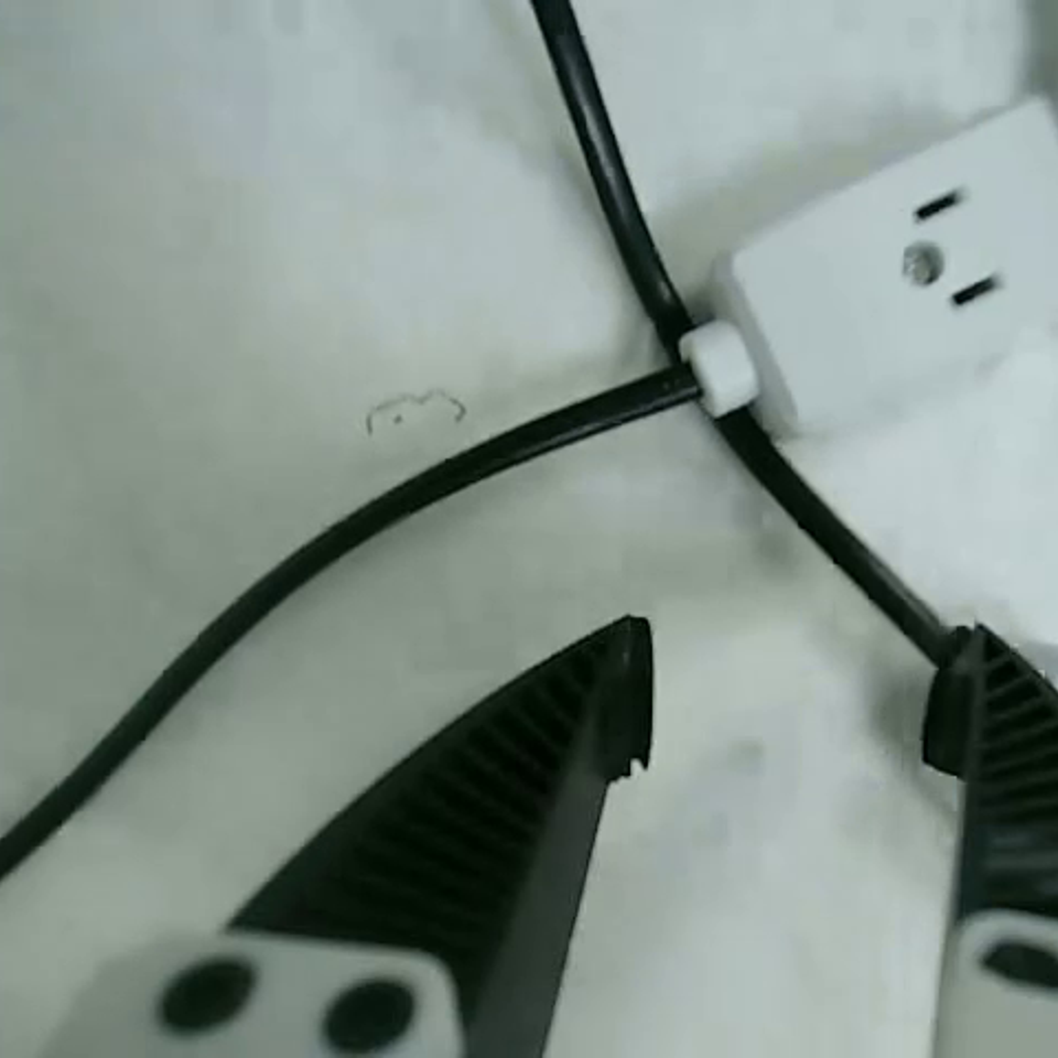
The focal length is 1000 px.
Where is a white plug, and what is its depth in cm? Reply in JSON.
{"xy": [904, 276], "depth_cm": 13.4}
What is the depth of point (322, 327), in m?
0.15
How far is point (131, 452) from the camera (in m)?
0.14
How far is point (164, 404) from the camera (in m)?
0.14
